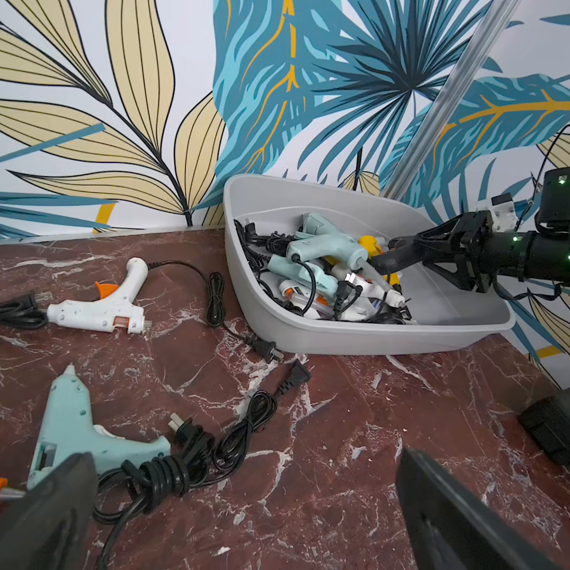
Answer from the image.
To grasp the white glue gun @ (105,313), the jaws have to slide left.
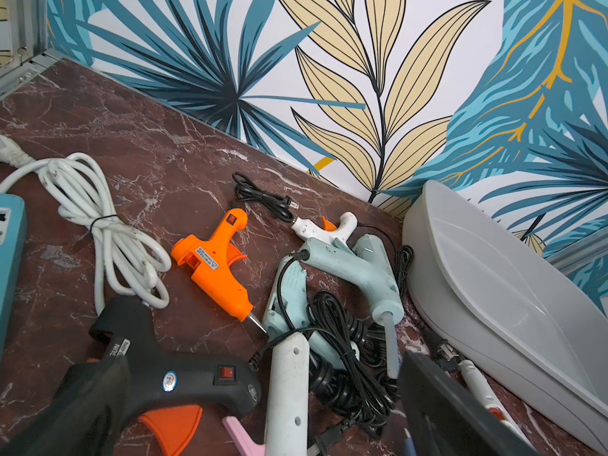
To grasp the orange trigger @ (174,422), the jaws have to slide left.
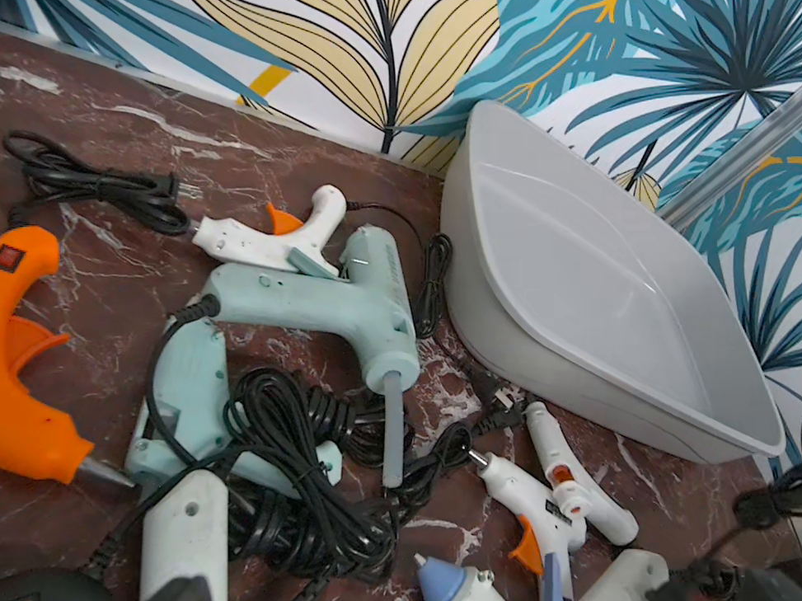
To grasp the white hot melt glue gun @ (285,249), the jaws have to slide left.
